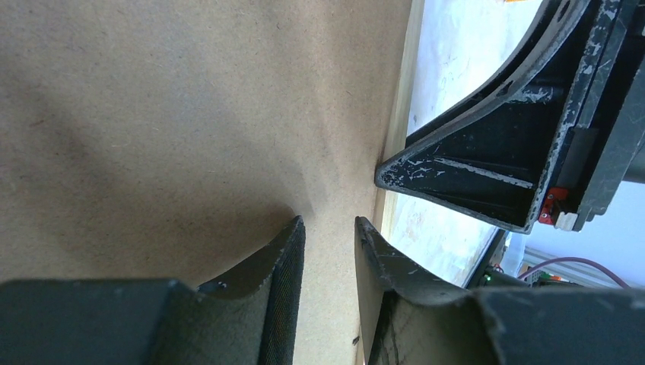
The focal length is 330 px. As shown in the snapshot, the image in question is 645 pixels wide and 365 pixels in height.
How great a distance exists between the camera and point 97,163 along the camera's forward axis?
0.293ft

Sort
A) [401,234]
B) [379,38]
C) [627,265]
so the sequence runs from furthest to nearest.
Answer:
1. [627,265]
2. [401,234]
3. [379,38]

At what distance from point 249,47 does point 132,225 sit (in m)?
0.069

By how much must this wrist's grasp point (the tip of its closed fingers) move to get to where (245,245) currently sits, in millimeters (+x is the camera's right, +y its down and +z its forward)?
(-34, 7, -13)

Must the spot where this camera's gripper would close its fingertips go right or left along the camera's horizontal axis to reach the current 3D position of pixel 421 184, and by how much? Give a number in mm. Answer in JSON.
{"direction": "right", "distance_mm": 52}

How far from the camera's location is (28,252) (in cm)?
8.5

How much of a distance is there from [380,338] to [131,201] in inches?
3.20

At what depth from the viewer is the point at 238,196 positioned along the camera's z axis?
0.414ft

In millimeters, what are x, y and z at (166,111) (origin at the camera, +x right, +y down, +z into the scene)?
(-49, -21, 98)

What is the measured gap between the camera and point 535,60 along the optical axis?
5.16 inches

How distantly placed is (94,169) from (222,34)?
55 millimetres

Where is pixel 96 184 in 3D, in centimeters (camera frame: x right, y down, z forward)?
(-6.5, 0.0, 9.1)

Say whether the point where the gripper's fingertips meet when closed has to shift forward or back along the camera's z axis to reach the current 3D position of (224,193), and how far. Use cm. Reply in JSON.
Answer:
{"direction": "back", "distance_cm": 2.8}

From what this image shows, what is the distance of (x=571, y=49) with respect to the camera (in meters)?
0.126

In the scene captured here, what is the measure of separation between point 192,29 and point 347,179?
0.105 meters

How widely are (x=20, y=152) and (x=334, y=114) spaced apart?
11.1 centimetres

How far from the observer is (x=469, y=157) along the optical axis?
6.46 inches

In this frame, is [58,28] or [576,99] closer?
[58,28]

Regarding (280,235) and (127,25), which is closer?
(127,25)

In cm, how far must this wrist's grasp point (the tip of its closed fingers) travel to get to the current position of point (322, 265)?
4.3

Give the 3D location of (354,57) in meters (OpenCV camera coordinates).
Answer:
(0.012, -0.059, 0.153)

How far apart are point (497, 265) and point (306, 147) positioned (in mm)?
498

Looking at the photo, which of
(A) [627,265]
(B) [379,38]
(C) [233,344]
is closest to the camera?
(C) [233,344]

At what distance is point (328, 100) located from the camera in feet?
0.485

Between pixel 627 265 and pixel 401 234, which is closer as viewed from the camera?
pixel 401 234

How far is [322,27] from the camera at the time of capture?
5.25 inches

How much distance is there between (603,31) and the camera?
0.380 ft
